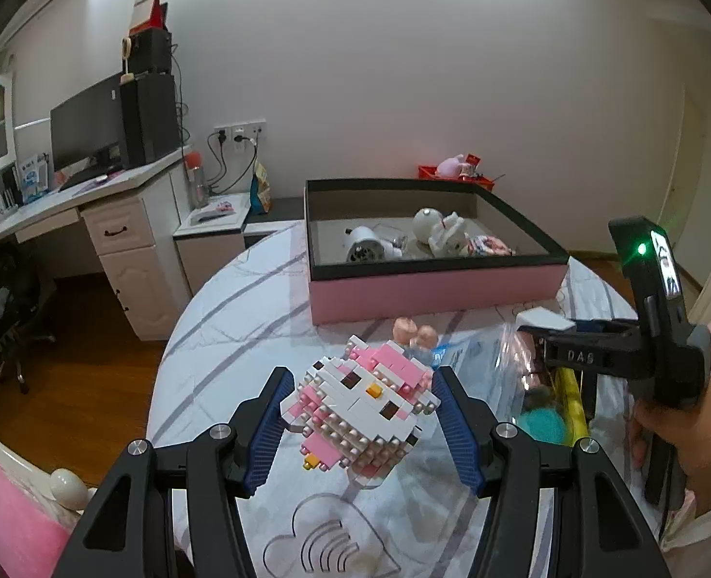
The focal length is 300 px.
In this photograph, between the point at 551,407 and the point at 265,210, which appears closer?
the point at 551,407

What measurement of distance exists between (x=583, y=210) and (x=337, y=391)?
7.696 ft

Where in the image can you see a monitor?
(86,127)

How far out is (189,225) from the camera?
1.059 meters

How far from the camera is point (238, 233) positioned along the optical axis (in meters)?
1.046

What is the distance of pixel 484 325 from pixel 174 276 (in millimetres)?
1129

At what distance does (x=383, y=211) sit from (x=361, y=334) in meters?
0.245

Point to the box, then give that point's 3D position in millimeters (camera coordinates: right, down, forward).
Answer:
(435, 292), at (70, 3, 256)

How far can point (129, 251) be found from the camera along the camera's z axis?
84.1 centimetres

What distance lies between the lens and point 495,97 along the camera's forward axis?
1.172 metres

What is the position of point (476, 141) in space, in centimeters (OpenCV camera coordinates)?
(61.9, -76.3, 131.6)

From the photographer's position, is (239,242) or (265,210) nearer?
(239,242)

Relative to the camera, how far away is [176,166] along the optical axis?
3.263ft

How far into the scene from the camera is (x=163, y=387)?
0.613ft

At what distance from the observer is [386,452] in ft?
0.299

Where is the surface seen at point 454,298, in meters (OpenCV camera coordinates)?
(0.091, 0.008, 0.265)

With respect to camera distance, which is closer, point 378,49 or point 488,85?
point 378,49

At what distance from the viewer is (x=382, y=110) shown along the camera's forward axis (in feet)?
3.885

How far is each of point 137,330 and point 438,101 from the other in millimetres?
1734
